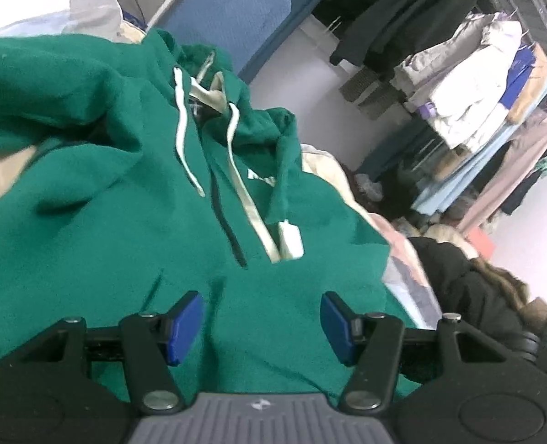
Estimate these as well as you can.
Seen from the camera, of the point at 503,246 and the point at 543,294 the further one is the point at 503,246.
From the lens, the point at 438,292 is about 0.8 metres away.
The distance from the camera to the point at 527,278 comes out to 1.9 metres.
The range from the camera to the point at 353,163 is 2.7 metres.
